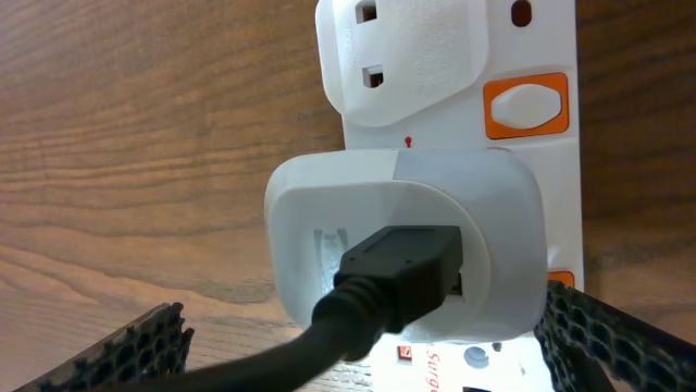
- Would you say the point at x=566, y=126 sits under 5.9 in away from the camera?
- yep
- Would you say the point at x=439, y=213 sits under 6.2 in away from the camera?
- yep
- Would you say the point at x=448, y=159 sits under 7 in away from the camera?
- yep
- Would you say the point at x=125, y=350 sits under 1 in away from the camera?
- nope
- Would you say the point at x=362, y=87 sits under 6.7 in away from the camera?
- yep
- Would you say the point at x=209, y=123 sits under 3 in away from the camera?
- nope
